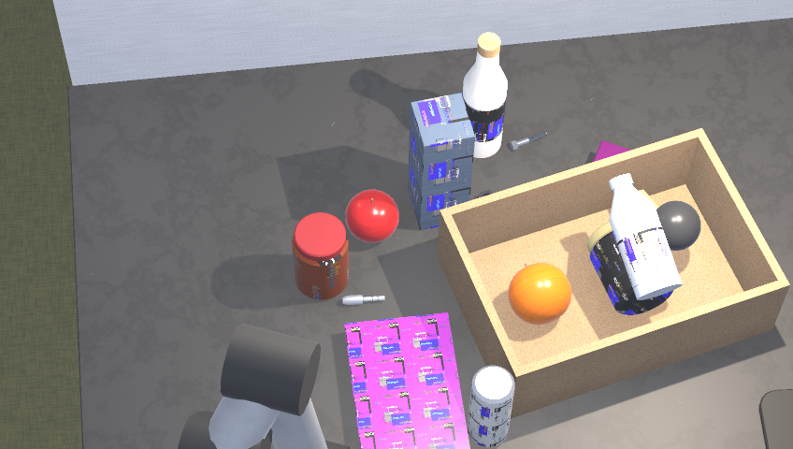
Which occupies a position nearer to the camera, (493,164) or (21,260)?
(493,164)

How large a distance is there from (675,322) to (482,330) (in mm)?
249

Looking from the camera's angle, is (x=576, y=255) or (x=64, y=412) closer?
(x=576, y=255)

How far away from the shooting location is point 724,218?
2.47m

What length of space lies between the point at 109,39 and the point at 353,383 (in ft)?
2.38

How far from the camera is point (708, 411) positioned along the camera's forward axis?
7.838ft

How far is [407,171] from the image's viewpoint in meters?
2.58

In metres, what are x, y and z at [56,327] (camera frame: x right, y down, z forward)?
(-0.649, 0.197, 3.509)

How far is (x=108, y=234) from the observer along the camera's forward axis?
2518mm

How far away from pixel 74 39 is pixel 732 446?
1.14 meters

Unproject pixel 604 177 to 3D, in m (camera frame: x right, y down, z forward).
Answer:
(0.280, -0.063, 2.468)

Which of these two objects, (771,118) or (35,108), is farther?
(35,108)

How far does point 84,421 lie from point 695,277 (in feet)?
2.75

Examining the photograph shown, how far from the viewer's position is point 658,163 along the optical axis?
2491 mm

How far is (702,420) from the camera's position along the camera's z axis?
2.38 meters

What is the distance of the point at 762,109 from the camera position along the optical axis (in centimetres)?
264.2

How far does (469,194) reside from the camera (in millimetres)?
2478
